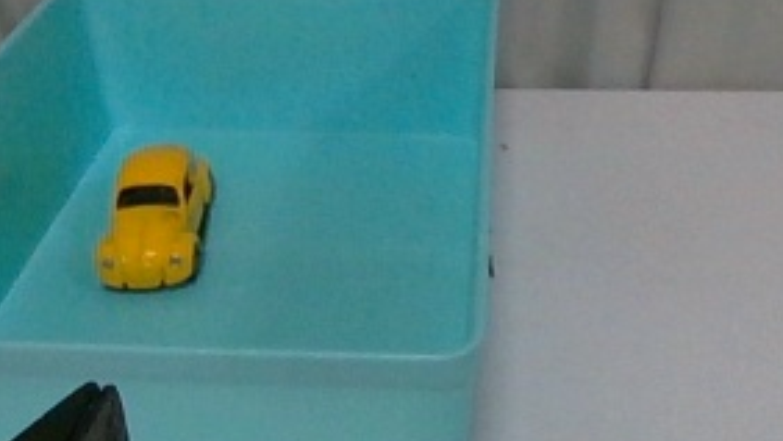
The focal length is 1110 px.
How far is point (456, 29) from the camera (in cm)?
59.6
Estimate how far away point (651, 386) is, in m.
0.478
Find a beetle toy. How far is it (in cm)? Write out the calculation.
Location: (156, 217)
Endpoints: (112, 211), (202, 228)
Size in pixels = √((202 - 112)² + (228 - 211)²) = 92 px
Actual size ≈ 4.3 cm
Depth = focal length · actual size / size in pixels = 1110 · 4.3 / 92 = 51.9 cm
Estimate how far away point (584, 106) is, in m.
0.691
